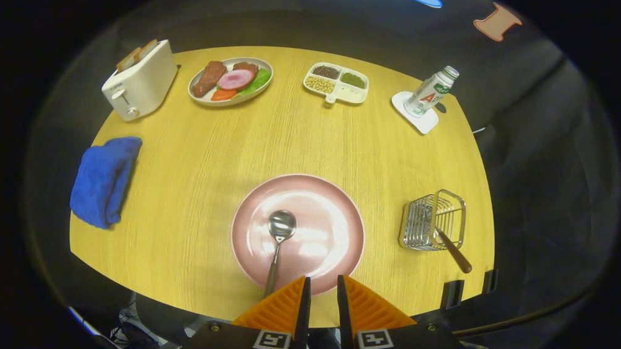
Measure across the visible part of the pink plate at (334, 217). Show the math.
Actual size ~ 20.7 cm
Edges: (232, 223), (364, 243)
Size in pixels = sqrt((364 - 232)**2 + (243 - 223)**2) = 134 px
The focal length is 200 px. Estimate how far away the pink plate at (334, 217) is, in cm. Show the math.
Distance from the camera = focal length * actual size / size in pixels = 200 * 20.7 / 134 = 30.9 cm
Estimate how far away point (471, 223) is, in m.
0.423
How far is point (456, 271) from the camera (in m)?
0.369
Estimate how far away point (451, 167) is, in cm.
46.7
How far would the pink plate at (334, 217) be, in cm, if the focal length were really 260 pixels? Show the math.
Distance from the camera = focal length * actual size / size in pixels = 260 * 20.7 / 134 = 40.2 cm
